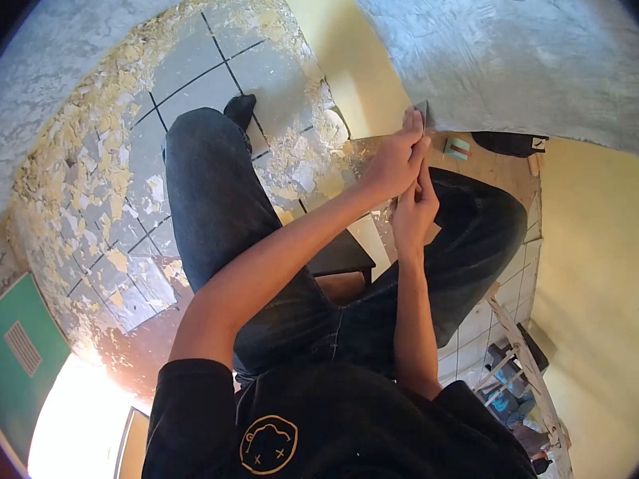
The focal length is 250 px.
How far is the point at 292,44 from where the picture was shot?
1.972ft

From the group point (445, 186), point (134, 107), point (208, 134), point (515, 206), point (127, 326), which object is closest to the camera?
point (208, 134)

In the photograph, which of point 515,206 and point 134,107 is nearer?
point 515,206

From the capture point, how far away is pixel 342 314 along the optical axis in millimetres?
436

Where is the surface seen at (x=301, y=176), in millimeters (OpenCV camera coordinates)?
(-59, -203, 779)

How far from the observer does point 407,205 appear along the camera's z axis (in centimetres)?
32.3

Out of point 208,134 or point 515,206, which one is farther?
point 515,206

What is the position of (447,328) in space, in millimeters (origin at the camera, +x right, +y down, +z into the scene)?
(242, 168, 401)

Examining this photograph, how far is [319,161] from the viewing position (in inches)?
30.34

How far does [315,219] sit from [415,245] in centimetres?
14.6

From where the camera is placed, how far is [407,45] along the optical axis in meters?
0.250

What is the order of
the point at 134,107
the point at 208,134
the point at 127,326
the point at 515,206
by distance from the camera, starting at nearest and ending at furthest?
the point at 208,134
the point at 515,206
the point at 134,107
the point at 127,326

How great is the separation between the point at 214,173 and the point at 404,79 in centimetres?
31.2

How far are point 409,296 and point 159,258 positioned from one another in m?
0.884

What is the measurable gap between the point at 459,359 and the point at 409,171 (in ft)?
5.066

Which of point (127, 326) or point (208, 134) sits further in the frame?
point (127, 326)

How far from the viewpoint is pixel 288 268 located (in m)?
0.286

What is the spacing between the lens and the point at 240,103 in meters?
0.642

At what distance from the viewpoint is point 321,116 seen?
0.720 m

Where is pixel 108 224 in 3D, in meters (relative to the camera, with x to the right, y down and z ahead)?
(-0.831, -0.063, 0.701)

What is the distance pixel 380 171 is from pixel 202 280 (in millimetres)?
267

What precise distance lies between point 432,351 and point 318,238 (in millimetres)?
270

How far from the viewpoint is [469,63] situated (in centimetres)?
17.8
